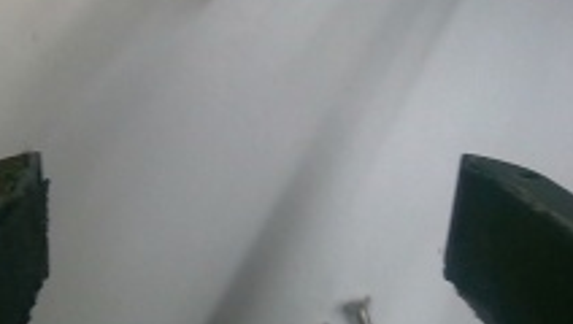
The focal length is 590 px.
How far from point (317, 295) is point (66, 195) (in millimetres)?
69

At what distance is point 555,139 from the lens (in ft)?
0.611

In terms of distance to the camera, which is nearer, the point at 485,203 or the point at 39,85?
the point at 485,203

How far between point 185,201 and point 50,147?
1.56 inches

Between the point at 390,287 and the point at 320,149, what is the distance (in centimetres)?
4.1

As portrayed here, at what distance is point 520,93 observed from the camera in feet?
0.629

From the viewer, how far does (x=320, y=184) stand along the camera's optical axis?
0.164 meters

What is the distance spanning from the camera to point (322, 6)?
0.629 feet

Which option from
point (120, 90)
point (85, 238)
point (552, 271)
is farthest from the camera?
point (120, 90)

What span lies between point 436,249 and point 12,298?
0.114m

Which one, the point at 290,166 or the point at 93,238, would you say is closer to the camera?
the point at 93,238

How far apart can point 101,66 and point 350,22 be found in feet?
0.261

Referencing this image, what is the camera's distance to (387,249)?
6.27 inches

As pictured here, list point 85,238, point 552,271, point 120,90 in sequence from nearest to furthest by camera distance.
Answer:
point 552,271 < point 85,238 < point 120,90

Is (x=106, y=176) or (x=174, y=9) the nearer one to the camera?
(x=106, y=176)

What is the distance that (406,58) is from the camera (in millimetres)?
189

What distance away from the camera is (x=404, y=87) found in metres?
0.184

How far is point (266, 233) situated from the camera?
0.505 feet

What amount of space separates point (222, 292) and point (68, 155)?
0.180 ft

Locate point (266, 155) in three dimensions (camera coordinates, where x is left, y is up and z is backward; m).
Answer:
(0.006, 0.002, -0.164)

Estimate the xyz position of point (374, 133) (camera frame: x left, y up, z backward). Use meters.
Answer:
(-0.024, 0.008, -0.174)

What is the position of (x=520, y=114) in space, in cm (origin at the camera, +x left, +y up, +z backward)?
(-6.9, 1.4, -18.8)

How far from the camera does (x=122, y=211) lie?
148 millimetres
